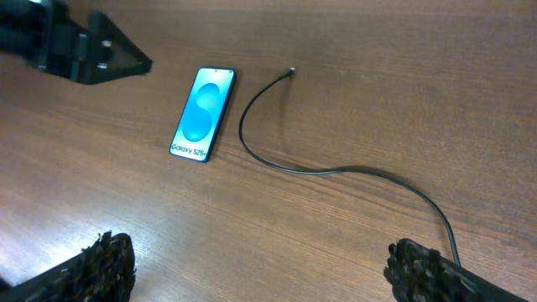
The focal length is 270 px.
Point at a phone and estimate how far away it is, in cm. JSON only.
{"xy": [193, 143], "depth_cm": 43.1}
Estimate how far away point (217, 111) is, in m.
0.43
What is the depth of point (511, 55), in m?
0.33
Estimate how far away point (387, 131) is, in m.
0.35
